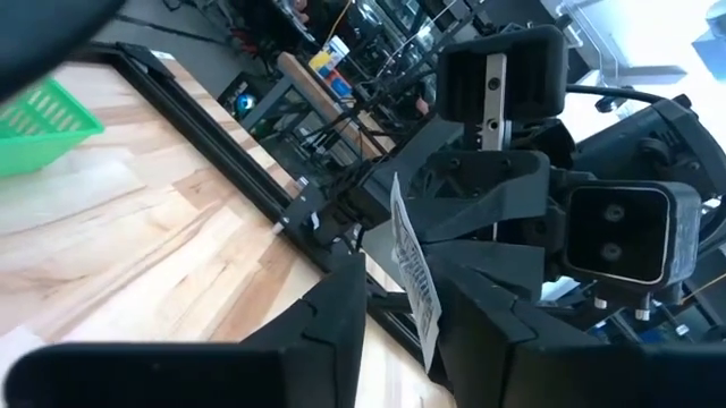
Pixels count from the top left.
Please state the horizontal and vertical adjustment that aligns the gripper's axis with the green bin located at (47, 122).
a: left: 10.6 inches, up: 0.8 inches
b: right: 10.6 inches, up: 0.8 inches

a: left: 10.6 inches, up: 0.8 inches

Quick one: depth of the green bin?
a: 11.6 inches
b: 7.7 inches

a: 11.6 inches

